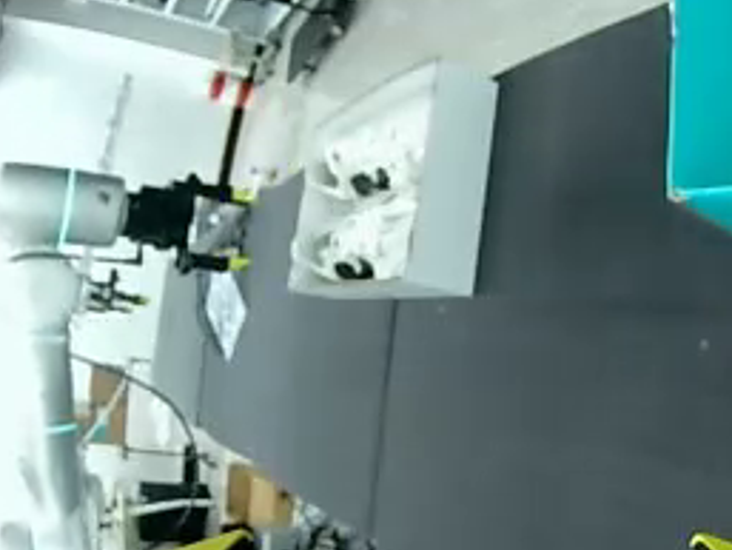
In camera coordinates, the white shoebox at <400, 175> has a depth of 33.6 inches.
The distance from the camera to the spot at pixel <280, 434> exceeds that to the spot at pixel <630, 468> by 29.8 inches.
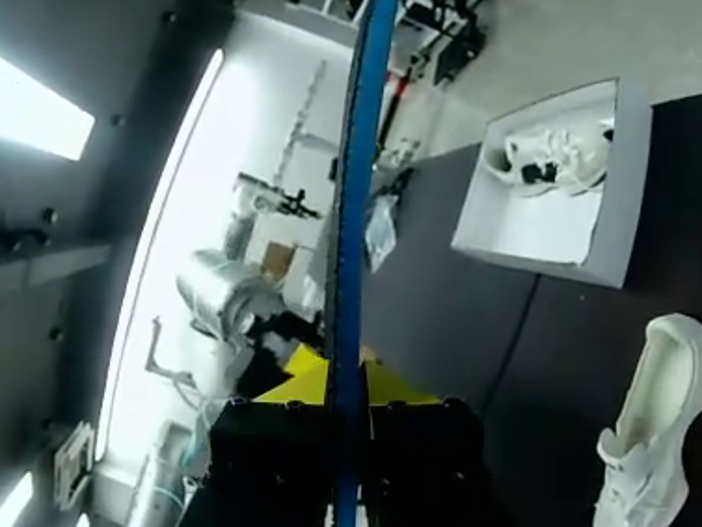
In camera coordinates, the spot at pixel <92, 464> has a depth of 163.7 inches.
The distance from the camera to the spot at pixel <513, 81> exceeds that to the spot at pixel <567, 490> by 78.8 inches.
